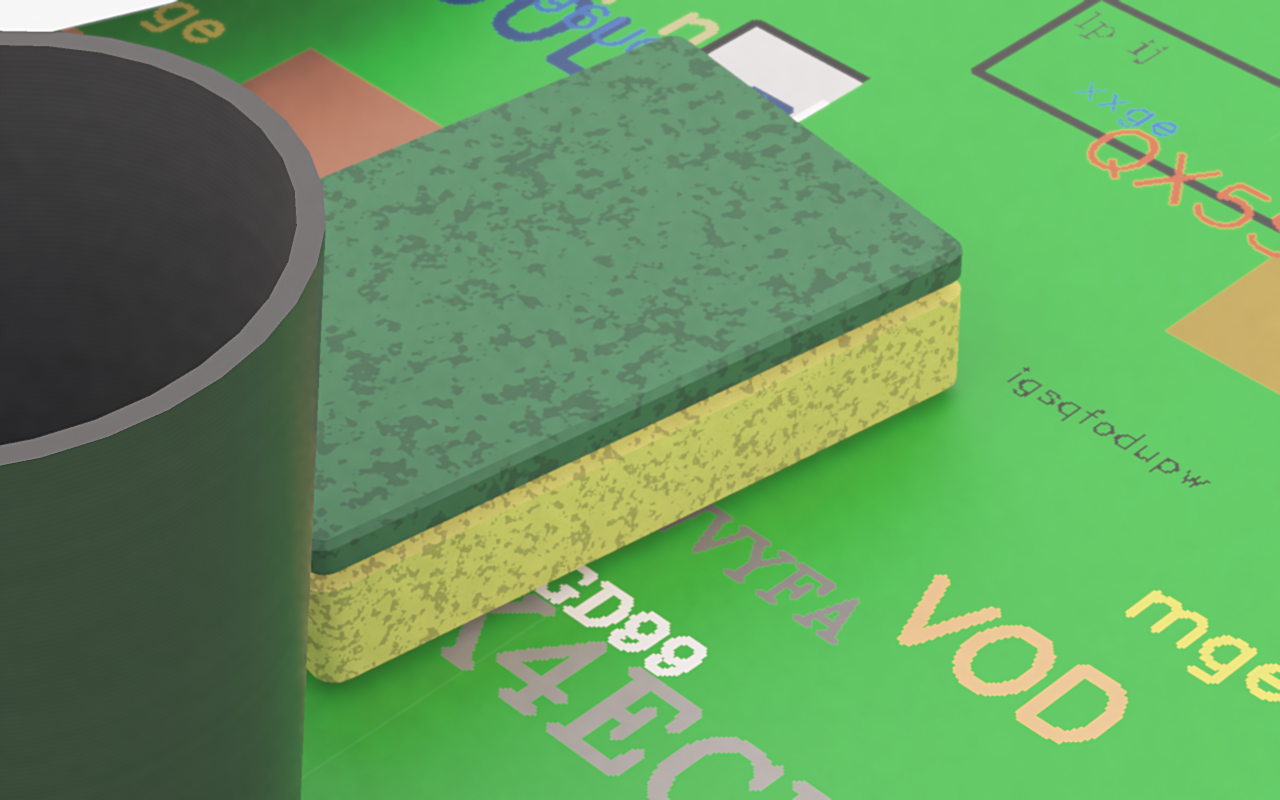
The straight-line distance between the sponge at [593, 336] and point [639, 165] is 0.040 metres.
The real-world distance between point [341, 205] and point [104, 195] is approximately 0.105 metres.
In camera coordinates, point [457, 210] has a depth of 0.505 metres.
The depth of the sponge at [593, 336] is 0.482 metres.
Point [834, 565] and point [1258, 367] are 0.076 metres apart.
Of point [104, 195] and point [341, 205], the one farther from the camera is point [341, 205].
